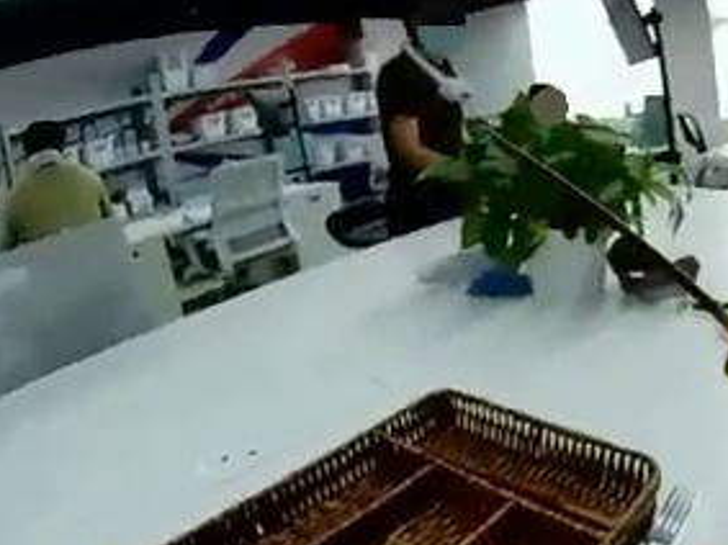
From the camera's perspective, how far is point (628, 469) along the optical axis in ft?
1.264

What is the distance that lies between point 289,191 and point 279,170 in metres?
0.254

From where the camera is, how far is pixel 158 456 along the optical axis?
0.592m

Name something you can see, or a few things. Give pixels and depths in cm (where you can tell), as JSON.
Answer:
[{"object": "potted plant", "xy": [556, 194]}, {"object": "bench", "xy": [145, 430], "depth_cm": 66.2}]

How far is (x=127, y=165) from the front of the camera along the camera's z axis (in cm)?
418.9

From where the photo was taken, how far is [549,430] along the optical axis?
44.9cm

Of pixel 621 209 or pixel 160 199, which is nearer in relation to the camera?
pixel 621 209

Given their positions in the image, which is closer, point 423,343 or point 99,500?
point 99,500

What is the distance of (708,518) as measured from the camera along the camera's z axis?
1.141ft

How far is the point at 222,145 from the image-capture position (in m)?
4.604

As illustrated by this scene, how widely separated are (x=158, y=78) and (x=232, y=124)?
0.806 m

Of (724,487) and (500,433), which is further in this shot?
(500,433)

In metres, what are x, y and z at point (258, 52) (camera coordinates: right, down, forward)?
(-0.992, -2.107, 4.806)

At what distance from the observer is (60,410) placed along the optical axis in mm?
776

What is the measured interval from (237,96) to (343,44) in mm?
1373

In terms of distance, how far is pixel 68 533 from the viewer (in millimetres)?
458

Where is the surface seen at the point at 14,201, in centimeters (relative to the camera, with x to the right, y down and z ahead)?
(-141.9, -33.2, 187.4)

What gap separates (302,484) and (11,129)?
4.436 m
